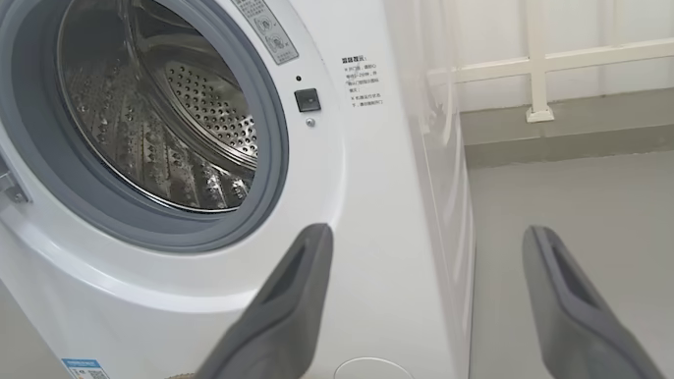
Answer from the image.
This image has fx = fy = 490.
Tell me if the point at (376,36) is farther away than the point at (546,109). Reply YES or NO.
NO

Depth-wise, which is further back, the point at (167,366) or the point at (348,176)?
The point at (167,366)

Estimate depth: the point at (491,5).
1296 mm

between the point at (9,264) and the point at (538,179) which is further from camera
The point at (538,179)

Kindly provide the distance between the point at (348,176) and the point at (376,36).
142 mm

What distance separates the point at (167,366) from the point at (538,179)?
919 mm

